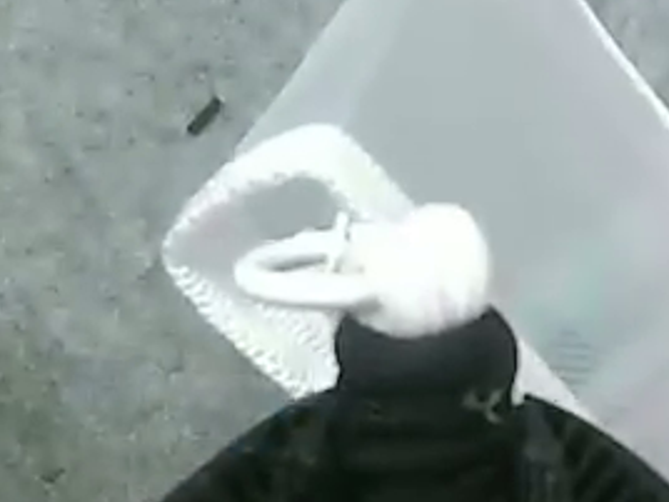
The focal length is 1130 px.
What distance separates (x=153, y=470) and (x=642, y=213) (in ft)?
0.508

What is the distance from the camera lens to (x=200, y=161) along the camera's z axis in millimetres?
328

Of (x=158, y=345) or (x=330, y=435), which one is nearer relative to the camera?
(x=330, y=435)

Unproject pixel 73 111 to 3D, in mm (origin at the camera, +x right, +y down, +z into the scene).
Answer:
(-71, -39, 329)

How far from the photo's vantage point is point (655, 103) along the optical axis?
33.1 centimetres

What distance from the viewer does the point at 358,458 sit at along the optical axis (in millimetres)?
123

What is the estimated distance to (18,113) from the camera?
328 mm

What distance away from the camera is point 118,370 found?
0.319m

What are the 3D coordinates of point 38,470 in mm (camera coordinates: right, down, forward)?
(-77, 58, 315)

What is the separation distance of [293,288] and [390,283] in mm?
12

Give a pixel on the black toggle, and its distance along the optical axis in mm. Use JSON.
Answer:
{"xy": [425, 470], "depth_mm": 123}

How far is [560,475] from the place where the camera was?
0.383ft

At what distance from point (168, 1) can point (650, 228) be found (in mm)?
153

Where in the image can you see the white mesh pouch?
(515, 183)

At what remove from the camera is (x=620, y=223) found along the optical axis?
1.056 ft

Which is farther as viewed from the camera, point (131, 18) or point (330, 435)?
point (131, 18)

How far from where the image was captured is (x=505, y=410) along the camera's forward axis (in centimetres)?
12.6
